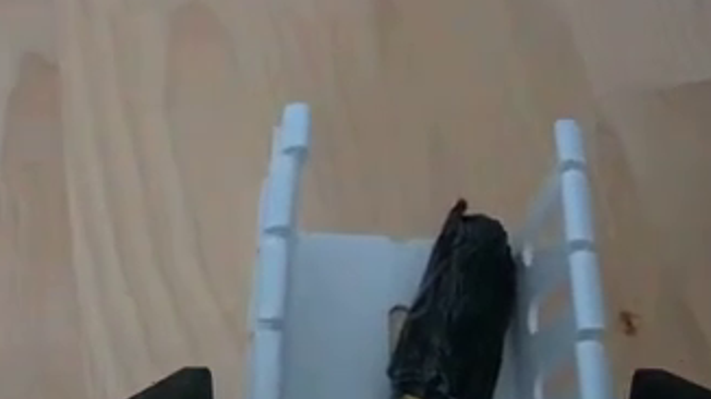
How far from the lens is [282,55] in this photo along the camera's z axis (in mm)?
182

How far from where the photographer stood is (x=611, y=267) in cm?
15.6

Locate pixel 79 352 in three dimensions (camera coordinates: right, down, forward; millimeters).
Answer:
(-56, 31, 142)

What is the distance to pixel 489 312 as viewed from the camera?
0.433 ft

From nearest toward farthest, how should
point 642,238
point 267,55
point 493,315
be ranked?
point 493,315 < point 642,238 < point 267,55

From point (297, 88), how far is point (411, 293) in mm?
60

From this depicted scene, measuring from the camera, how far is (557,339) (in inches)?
4.81

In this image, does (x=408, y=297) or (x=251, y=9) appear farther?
(x=251, y=9)

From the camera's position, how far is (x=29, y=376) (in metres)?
0.140

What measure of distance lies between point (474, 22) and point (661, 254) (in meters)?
0.076

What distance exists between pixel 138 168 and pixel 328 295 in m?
0.054

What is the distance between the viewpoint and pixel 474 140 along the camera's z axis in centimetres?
17.1

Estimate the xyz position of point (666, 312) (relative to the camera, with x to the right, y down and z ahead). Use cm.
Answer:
(6.8, 2.5, 15.1)

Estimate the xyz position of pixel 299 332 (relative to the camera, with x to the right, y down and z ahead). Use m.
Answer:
(-0.012, 0.028, 0.145)

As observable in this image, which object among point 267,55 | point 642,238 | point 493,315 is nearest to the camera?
point 493,315

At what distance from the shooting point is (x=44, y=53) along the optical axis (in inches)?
7.07

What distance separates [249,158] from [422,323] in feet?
0.199

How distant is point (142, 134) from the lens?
0.169 meters

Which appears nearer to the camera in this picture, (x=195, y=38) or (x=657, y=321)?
(x=657, y=321)

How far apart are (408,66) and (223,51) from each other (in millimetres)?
46

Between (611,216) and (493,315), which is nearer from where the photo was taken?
(493,315)

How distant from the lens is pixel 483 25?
0.620 feet
